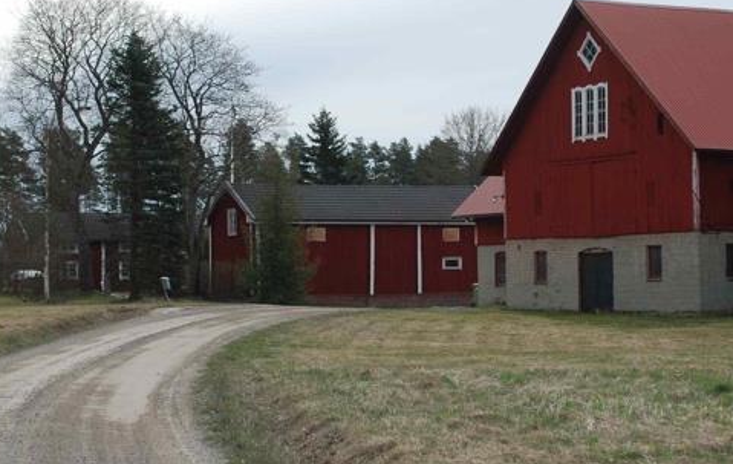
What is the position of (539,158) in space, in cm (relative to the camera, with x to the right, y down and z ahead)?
(568, -242, 4343)

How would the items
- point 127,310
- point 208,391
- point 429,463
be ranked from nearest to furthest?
point 429,463 < point 208,391 < point 127,310

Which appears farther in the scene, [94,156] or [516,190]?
[94,156]

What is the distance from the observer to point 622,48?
130 feet

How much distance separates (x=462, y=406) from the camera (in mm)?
15699

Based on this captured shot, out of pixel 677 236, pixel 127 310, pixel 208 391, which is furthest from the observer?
pixel 127 310

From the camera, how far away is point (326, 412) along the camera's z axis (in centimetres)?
1575

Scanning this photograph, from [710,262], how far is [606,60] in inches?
287

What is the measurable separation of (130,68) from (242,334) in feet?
96.7

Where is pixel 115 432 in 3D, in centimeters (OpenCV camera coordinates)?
(-293, 234, 1517)

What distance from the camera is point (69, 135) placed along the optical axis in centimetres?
6388

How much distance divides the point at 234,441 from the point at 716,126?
1038 inches

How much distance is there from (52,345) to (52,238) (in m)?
35.9

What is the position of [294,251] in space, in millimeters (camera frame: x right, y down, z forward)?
(-2995, 829, 54300)

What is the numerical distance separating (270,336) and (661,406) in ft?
59.0

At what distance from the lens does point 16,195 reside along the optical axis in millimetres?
68400

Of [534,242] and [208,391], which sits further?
[534,242]

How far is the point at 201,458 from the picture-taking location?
13328 mm

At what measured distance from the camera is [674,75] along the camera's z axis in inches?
1553

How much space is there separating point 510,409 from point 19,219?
54.4 m

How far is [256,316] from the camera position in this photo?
41219mm

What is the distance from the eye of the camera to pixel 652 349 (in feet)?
88.1

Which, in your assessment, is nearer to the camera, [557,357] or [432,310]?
[557,357]
